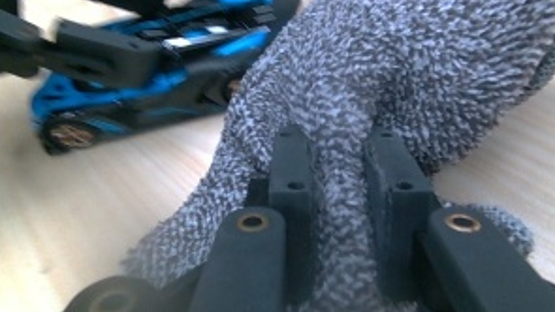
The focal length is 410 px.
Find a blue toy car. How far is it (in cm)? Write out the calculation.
Position in the image: (215, 32)
Edges: (35, 125), (296, 9)
Size in pixels = √((296 − 35)² + (125 − 9)²) = 286 px
True size ≈ 13.4 cm
Distance = focal length × true size ÷ size in pixels = 410 × 13.4 ÷ 286 = 19.2 cm
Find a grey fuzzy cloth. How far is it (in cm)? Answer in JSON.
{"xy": [422, 46], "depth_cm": 9.6}
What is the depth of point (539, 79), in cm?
9.8
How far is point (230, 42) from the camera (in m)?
0.177
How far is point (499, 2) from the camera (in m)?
0.090
